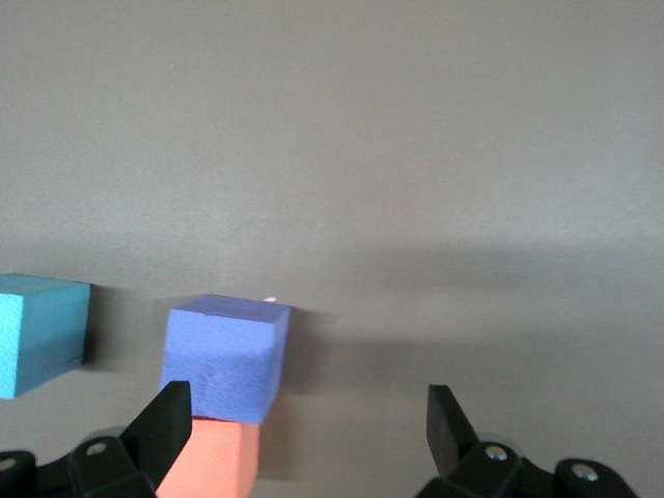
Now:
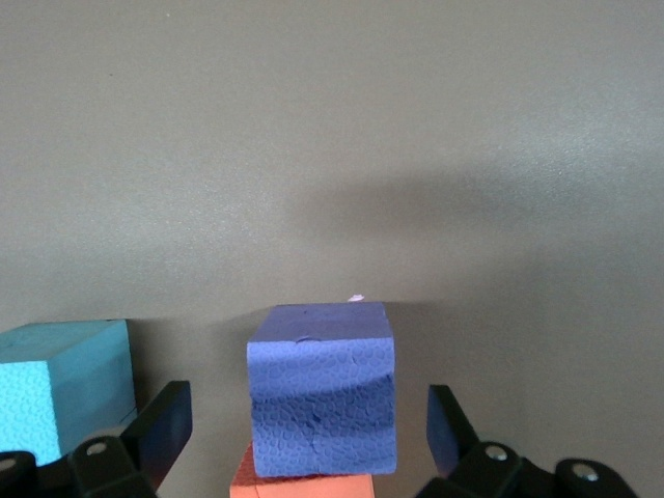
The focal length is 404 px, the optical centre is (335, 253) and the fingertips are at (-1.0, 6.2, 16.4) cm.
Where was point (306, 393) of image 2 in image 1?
[205, 353]
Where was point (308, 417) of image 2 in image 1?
[203, 372]
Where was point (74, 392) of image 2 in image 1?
[38, 326]
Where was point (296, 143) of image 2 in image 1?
[248, 175]
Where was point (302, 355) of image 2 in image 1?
[207, 325]
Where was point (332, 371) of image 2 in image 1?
[226, 340]
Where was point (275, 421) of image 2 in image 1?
[179, 370]
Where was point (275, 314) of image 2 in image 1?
[204, 299]
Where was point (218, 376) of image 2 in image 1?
[153, 341]
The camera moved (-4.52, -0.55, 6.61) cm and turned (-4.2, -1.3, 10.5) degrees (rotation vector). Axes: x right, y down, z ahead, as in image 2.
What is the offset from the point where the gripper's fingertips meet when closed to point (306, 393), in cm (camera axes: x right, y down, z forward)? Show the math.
In image 1: (205, 353)
Lens distortion: small
With the camera's turn undone = (205, 353) rotated by (4.2, 1.3, -10.5) degrees = (234, 342)
Shift in x = 234 − 306 = -72 px
Pixels from centre = 234 − 335 = -101 px
Depth = (focal length × move right − pixels from centre × move ahead) ÷ shift = (404 × (-4.52) − (-101) × 6.61) ÷ (-72) = (-1826.08 − (-667.61)) ÷ (-72) = -1158.47 ÷ (-72) = 16.1 cm
Right of the camera = (x − centre x) × depth ÷ focal length = (306 − 335) × 16.1 ÷ 404 = -1.2 cm
Down from the camera = (y − centre y) × depth ÷ focal length = (393 − 253) × 16.1 ÷ 404 = 5.6 cm
From the fingertips = (right, down, depth) − fingertips = (-1.2, 5.6, 16.1) − (-1.0, 6.2, 16.4) = (-0.2, -0.6, -0.3) cm
Between the fingers? yes
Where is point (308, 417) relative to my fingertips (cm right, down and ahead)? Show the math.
In image 1: (203, 372)
Lens distortion: small
With the camera's turn undone = (203, 372) rotated by (4.2, 1.3, -10.5) degrees = (236, 360)
Shift in x = 236 − 308 = -72 px
Pixels from centre = 236 − 335 = -99 px
Depth = (focal length × move right − pixels from centre × move ahead) ÷ shift = (404 × (-4.52) − (-99) × 6.61) ÷ (-72) = (-1826.08 − (-654.39)) ÷ (-72) = -1171.69 ÷ (-72) = 16.3 cm
Right of the camera = (x − centre x) × depth ÷ focal length = (308 − 335) × 16.3 ÷ 404 = -1.1 cm
Down from the camera = (y − centre y) × depth ÷ focal length = (417 − 253) × 16.3 ÷ 404 = 6.6 cm
From the fingertips = (right, down, depth) − fingertips = (-1.1, 6.6, 16.3) − (-1.0, 6.2, 16.4) = (-0.1, 0.4, -0.1) cm
Between the fingers? yes
